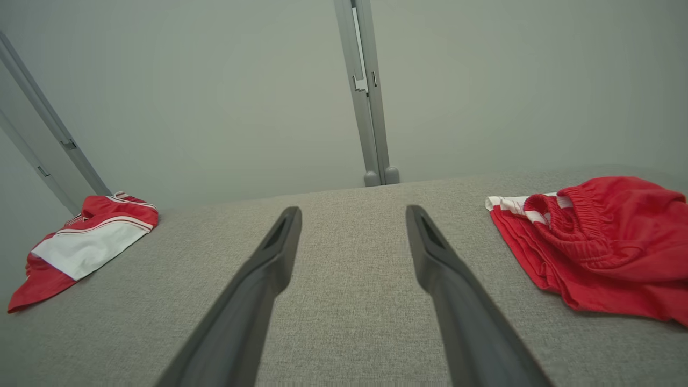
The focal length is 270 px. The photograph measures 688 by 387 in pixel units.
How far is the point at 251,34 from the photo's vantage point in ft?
1.800

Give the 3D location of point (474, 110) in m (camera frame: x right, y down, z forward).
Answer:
(0.283, -0.177, 0.572)

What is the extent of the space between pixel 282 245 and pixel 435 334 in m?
0.165

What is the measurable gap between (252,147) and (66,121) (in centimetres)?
51.5

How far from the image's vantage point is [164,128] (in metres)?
0.672

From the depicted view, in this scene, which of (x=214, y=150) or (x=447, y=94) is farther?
(x=214, y=150)

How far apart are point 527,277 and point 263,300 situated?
23.6 cm

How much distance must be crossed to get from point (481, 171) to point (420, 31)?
34.7 centimetres

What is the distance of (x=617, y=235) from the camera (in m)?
0.206

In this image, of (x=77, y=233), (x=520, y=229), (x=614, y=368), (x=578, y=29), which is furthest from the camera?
(x=578, y=29)

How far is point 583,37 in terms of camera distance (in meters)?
0.449

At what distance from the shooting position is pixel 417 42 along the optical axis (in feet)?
1.733

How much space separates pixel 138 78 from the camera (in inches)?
23.97

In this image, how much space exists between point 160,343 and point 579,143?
772mm

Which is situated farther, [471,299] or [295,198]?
[295,198]

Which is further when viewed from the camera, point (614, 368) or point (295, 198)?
point (295, 198)

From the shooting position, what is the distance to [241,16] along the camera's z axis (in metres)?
0.533

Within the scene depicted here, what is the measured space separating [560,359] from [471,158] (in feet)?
1.734

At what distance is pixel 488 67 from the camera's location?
0.521 meters

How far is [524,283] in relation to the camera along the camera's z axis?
21.7cm

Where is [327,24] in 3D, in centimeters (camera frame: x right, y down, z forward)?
(-3.3, -33.8, 53.2)

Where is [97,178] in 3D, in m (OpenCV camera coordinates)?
(-0.725, -0.039, 0.756)

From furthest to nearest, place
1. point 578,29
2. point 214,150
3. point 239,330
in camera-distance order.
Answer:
point 214,150 → point 578,29 → point 239,330
